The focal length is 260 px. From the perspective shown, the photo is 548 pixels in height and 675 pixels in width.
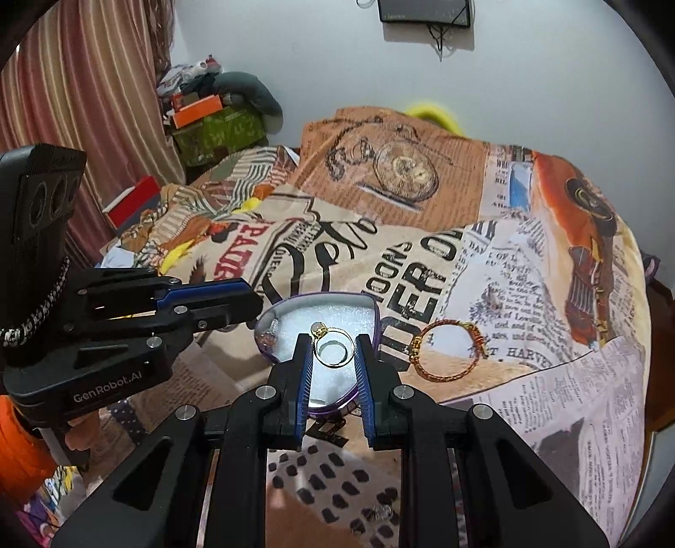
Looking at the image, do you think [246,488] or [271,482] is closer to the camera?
[246,488]

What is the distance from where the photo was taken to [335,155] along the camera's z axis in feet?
1.481

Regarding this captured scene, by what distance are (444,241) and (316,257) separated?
14.4 centimetres

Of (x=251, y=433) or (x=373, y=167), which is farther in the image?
(x=373, y=167)

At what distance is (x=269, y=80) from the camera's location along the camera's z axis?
4.004 ft

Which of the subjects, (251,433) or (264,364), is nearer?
(251,433)

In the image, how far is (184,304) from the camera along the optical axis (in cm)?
12.2

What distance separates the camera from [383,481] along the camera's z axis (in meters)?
0.115

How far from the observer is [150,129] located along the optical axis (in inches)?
45.97

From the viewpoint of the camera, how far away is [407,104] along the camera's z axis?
1.031 meters

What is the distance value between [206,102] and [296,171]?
111.3cm

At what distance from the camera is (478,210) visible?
40.6 cm

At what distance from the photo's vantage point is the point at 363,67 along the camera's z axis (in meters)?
0.972

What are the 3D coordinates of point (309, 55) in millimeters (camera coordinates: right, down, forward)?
(-103, -1197, 1015)

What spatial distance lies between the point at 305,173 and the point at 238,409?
0.452 m

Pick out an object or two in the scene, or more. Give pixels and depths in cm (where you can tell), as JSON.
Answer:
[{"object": "printed bedspread", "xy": [527, 295], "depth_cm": 20.1}, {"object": "gold ring", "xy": [333, 346]}, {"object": "gold bangle", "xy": [446, 350]}, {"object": "heart-shaped box", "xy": [362, 304], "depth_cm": 20.8}]

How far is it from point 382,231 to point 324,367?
225 mm

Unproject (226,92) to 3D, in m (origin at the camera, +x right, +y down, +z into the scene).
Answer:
(-0.571, -1.041, 1.099)
